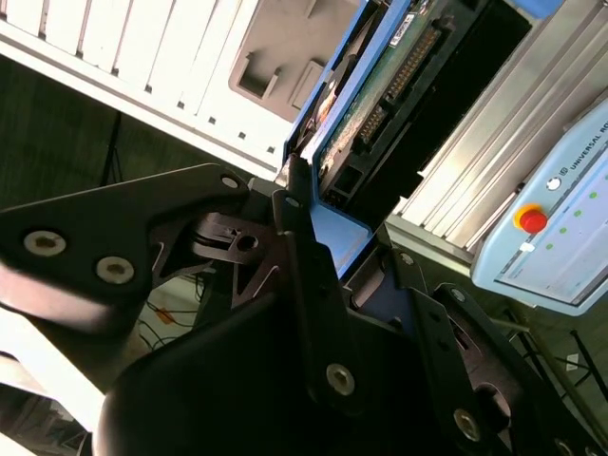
- Along the viewing direction, how far away is the spot at (107, 126) (m)?
- 1.272m
- Along the viewing direction, how far away is the spot at (234, 401) (m)?
- 0.060m
- Along the viewing direction, how far away is the spot at (24, 108) (m)?
- 1.243m
- Along the viewing direction, how far away is the spot at (175, 134) (m)?
- 0.459m
- Along the viewing direction, how far away is the spot at (604, 215) (m)?
- 0.494m
